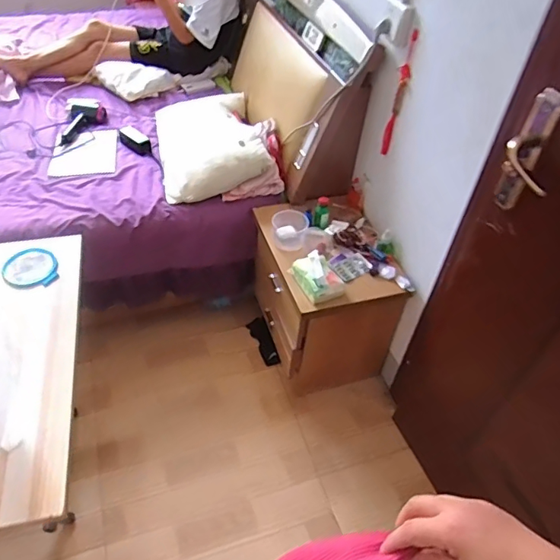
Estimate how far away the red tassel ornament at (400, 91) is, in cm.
123.8
